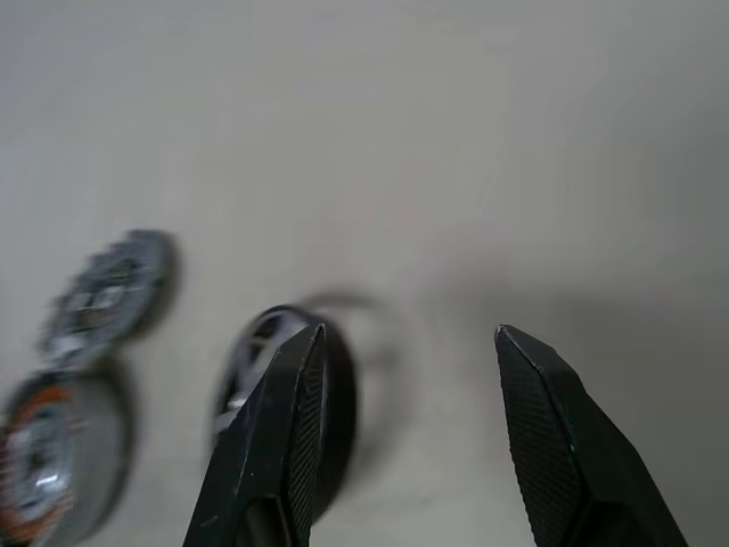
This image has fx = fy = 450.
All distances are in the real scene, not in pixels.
Euclidean distance the spot at (147, 290) to the spot at (393, 361) - 138 millimeters
nearer item, the spot at (144, 228) vs the spot at (393, 361) - the spot at (393, 361)
shallower of the spot at (338, 284) and the spot at (301, 519) - the spot at (301, 519)
the spot at (108, 303) z distance from camera - 225 millimeters
range to the spot at (147, 290) - 217 millimeters
distance from the spot at (524, 362) to the spot at (301, 519) - 47 millimeters
the spot at (524, 362) depth estimate - 83 millimeters
